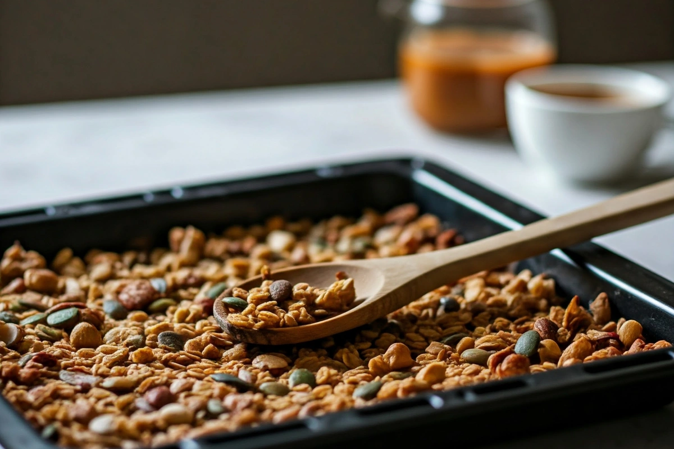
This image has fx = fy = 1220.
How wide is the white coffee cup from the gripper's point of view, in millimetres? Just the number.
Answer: 80
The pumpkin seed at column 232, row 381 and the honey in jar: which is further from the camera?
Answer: honey in jar
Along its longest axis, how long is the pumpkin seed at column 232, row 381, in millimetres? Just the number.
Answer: 16
